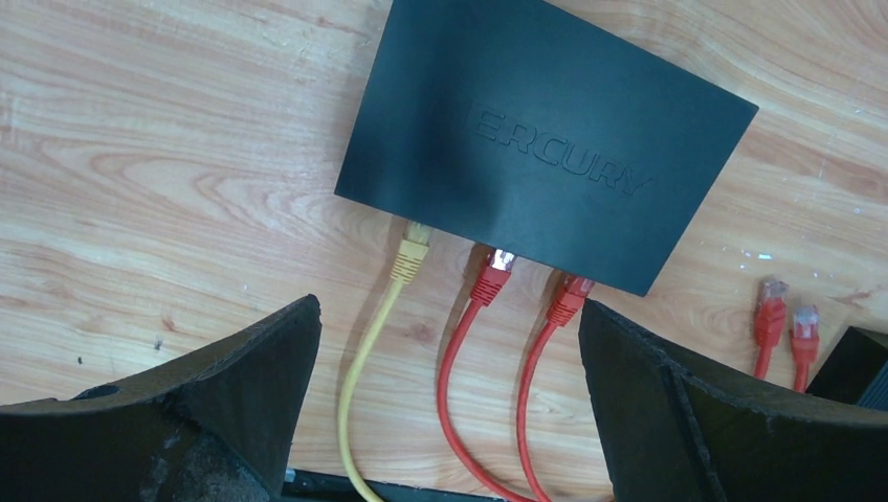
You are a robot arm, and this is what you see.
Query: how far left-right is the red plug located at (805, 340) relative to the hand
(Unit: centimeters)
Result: Maybe 21.5 cm right.
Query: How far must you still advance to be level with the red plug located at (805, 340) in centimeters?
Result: Estimated 5.0 cm.
